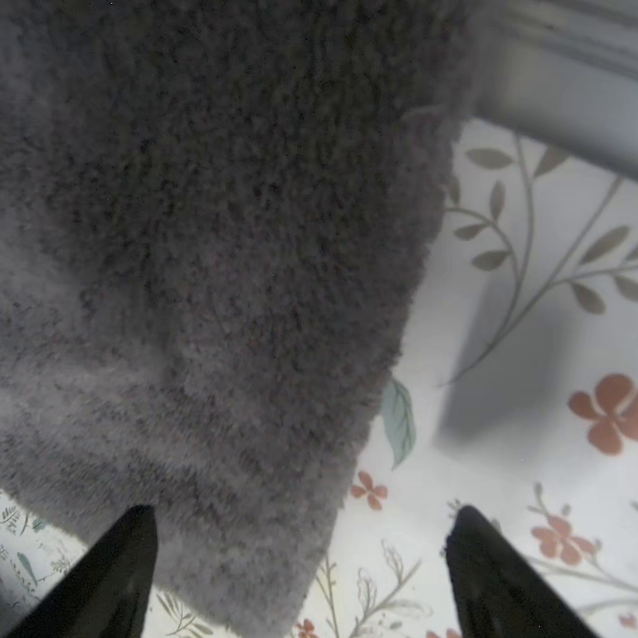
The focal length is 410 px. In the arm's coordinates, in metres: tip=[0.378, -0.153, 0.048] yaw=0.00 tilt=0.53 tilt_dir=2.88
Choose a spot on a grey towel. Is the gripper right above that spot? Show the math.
Grey towel: at (118, 192)
Going straight down, the gripper lands at: (323, 491)
Gap right in the image ≈ -0.049 m
Gap up in the image ≈ 0.069 m
Image right, in the arm's axes = (cos(yaw), sin(yaw)) = (cos(0.00), sin(0.00)) = (1.000, 0.000)
Image up, in the arm's axes = (-sin(yaw), cos(yaw)) = (0.000, 1.000)
Move = gap right × image right + gap up × image up = -0.049 × (1.000, 0.000) + 0.069 × (0.000, 1.000) = (-0.049, 0.069) m
New position = tip + move = (0.378, -0.153) + (-0.049, 0.069) = (0.329, -0.084) m
Length of the move = √((-0.049)² + 0.069²) = 0.085 m
Lined up (within 0.02 m)? 0.085 ≥ 0.02, so no
